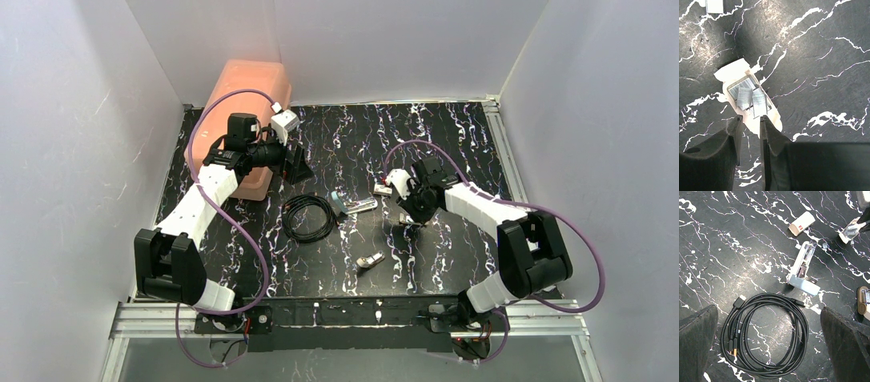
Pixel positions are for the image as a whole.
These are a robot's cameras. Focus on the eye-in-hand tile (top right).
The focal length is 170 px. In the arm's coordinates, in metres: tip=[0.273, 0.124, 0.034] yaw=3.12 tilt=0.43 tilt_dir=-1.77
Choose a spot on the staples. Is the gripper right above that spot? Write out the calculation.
Staples: pixel (749, 97)
Where the gripper would land: (749, 112)
Offset right in the image ≈ 0.000 m
Offset up in the image ≈ 0.014 m
Image right, in the arm's axes = (cos(yaw), sin(yaw)) = (cos(3.12), sin(3.12)) = (-1.000, 0.022)
Image up, in the arm's axes = (-sin(yaw), cos(yaw)) = (-0.022, -1.000)
Move = offset right × image right + offset up × image up = 0.000 × (-1.000, 0.022) + 0.014 × (-0.022, -1.000) = (0.000, -0.014) m
New position = tip + move = (0.273, 0.124) + (0.000, -0.014) = (0.273, 0.110) m
Length of the move = √(0.000² + (-0.014)²) = 0.014 m
Lined up (within 0.02 m)? 0.014 < 0.02, so yes
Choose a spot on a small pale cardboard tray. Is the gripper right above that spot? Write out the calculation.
Small pale cardboard tray: pixel (735, 70)
Where the gripper would land: (749, 112)
Offset right in the image ≈ -0.011 m
Offset up in the image ≈ 0.038 m
Image right, in the arm's axes = (cos(yaw), sin(yaw)) = (cos(3.12), sin(3.12)) = (-1.000, 0.022)
Image up, in the arm's axes = (-sin(yaw), cos(yaw)) = (-0.022, -1.000)
Move = offset right × image right + offset up × image up = -0.011 × (-1.000, 0.022) + 0.038 × (-0.022, -1.000) = (0.010, -0.038) m
New position = tip + move = (0.273, 0.124) + (0.010, -0.038) = (0.283, 0.086) m
Length of the move = √(0.010² + (-0.038)²) = 0.039 m
Lined up (within 0.02 m)? 0.039 ≥ 0.02, so no
